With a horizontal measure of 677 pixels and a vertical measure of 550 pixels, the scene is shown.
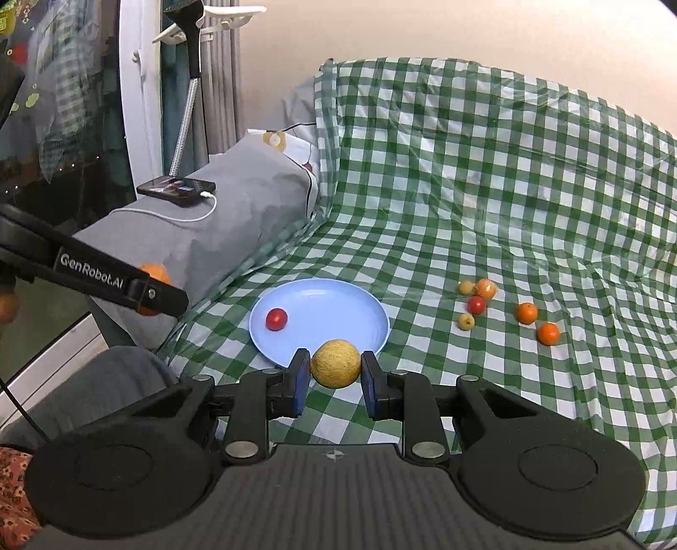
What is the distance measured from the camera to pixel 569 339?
0.424 meters

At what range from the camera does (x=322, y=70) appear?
0.708 meters

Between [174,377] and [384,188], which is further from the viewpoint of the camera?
[384,188]

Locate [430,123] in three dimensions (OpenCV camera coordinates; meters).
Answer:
(0.225, -0.382, 0.663)

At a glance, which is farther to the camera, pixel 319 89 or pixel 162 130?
pixel 162 130

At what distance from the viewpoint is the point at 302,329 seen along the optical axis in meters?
0.449

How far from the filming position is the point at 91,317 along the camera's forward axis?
931 mm

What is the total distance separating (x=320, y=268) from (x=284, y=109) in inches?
19.39

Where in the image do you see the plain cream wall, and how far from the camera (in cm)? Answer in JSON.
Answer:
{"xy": [465, 30], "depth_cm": 62.1}

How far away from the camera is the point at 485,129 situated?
611 millimetres

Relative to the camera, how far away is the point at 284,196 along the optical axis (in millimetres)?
628

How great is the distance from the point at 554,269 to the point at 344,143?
1.911 ft

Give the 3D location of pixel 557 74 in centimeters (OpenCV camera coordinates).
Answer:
(62.2, -58.6, 57.1)

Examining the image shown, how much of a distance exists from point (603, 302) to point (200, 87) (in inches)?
45.90

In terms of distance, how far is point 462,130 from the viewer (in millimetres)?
636

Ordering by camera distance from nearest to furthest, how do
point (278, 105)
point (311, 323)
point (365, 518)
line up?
point (365, 518) → point (311, 323) → point (278, 105)

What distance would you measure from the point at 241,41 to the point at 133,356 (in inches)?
45.63

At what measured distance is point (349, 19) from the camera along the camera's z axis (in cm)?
73.1
